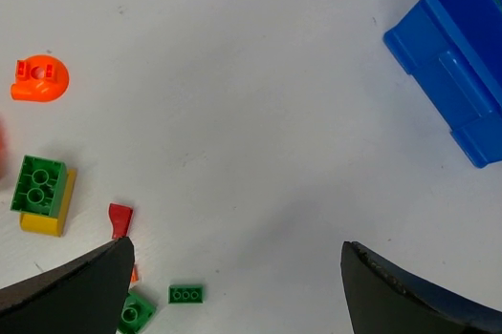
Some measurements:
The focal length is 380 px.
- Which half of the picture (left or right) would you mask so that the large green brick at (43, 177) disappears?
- Left
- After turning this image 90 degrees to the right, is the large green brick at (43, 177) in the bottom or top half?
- Top
